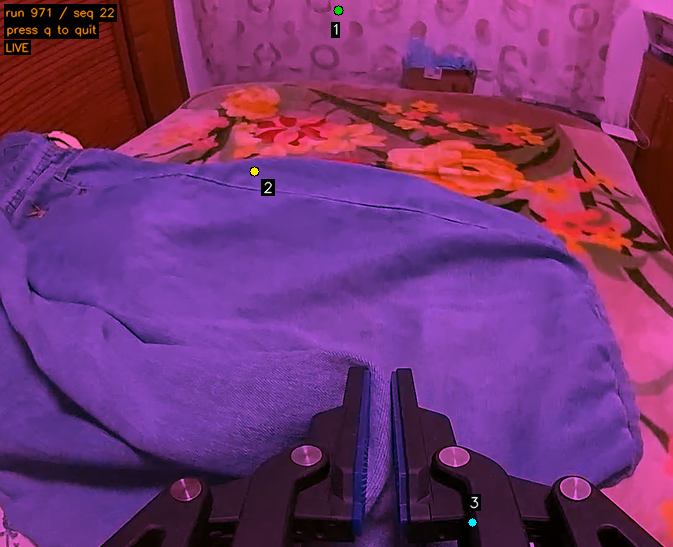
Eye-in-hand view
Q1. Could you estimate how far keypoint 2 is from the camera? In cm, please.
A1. 29.9

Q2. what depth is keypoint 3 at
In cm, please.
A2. 6.3

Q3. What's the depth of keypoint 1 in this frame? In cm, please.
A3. 161.4

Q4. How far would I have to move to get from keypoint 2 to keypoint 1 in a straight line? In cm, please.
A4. 175.7

